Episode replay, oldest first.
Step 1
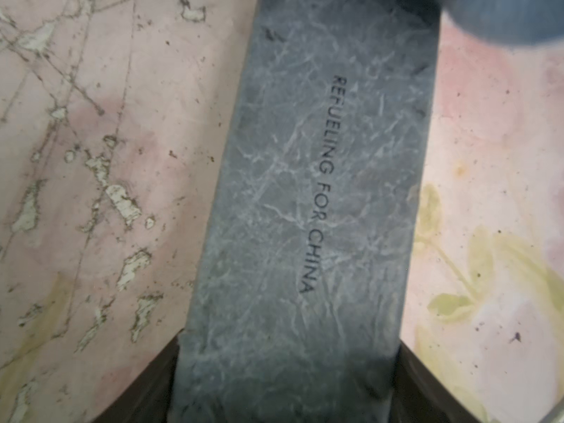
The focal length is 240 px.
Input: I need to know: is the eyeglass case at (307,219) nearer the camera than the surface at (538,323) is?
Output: Yes
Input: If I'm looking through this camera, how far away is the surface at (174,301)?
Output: 4.1 inches
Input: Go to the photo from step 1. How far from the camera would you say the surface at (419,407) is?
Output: 2.8 inches
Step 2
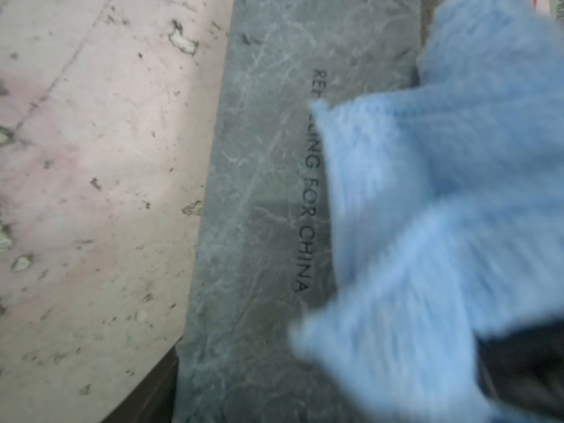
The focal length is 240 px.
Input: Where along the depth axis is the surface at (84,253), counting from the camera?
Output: 3.3 inches
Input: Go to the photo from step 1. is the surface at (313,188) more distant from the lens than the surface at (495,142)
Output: No
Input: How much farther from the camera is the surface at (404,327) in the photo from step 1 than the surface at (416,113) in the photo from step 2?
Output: 2.1 inches
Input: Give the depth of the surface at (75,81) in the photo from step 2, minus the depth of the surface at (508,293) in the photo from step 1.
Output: -1.9 inches
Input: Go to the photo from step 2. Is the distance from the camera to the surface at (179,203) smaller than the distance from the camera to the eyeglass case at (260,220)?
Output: No
